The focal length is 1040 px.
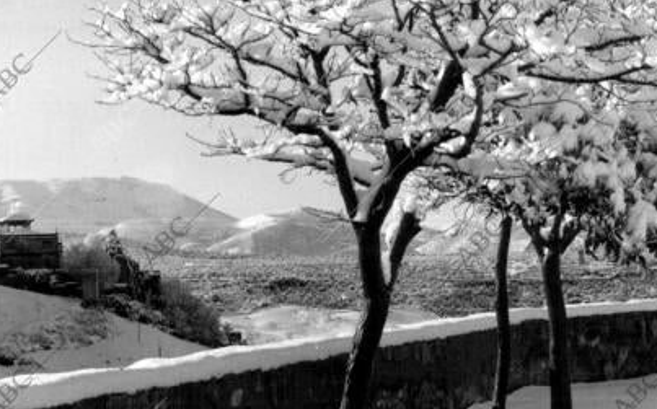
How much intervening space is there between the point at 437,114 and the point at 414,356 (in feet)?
17.3

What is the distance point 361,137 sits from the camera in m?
9.07

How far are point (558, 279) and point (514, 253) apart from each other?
125ft

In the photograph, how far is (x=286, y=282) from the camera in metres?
47.6

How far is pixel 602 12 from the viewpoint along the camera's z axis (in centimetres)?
871

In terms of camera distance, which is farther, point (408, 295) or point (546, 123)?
point (408, 295)

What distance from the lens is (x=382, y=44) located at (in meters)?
8.37

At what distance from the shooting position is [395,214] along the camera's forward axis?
1108 cm

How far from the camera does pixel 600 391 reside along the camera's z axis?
54.6 feet

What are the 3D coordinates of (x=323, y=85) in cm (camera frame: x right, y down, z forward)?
(-5, -112, 974)

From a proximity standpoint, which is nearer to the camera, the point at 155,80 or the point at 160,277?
the point at 155,80

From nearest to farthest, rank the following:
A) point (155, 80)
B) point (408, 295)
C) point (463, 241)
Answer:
point (155, 80) → point (463, 241) → point (408, 295)

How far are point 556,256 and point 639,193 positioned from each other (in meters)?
3.61

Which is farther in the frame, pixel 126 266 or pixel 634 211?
pixel 126 266

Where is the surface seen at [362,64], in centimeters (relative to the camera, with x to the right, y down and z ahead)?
(32, -133, 981)

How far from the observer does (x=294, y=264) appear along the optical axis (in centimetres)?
5790

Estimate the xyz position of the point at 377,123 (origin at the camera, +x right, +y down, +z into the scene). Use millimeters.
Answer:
(462, -772, 9821)

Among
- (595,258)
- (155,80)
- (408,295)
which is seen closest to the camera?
(155,80)

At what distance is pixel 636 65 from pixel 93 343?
31774 mm

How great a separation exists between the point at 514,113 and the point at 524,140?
0.93ft

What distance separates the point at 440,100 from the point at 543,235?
476 cm

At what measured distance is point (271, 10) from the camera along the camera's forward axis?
836 centimetres

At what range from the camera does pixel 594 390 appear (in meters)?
16.8
